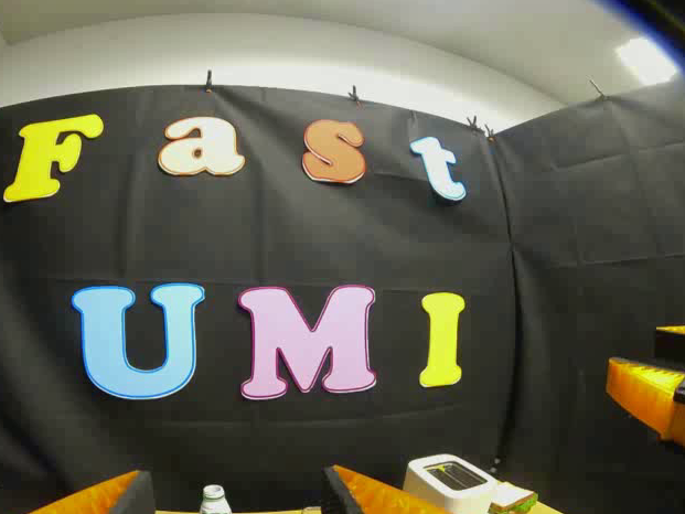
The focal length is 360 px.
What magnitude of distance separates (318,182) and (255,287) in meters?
0.385

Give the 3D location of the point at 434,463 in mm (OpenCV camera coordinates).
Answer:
(227, 459, 605)

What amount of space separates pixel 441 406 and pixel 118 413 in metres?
0.875

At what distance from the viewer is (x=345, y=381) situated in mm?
847

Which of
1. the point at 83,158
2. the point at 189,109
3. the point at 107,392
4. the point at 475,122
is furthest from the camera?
the point at 475,122

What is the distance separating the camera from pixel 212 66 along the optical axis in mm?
1056

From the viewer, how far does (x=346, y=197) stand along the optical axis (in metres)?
1.000

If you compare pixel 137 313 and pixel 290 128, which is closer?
pixel 137 313

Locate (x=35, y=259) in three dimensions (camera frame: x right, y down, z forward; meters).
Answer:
(-0.764, -0.026, 0.652)

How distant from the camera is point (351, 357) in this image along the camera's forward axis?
2.845 feet

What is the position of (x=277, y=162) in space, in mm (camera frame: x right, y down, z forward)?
(-167, -305, 958)

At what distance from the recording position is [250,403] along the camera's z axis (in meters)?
0.756

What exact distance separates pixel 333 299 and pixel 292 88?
2.742 ft

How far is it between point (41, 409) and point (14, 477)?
27.2cm

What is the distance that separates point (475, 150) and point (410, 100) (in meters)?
0.331

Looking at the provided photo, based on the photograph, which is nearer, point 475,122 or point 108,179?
point 108,179

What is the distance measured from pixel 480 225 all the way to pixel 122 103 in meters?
1.213

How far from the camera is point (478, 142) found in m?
1.264

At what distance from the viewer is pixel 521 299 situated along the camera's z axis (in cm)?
108.3

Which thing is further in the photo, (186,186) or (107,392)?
(186,186)

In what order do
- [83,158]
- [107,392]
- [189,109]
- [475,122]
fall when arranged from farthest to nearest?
[475,122], [189,109], [83,158], [107,392]

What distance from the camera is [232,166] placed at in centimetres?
92.1

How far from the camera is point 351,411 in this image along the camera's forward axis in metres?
0.827
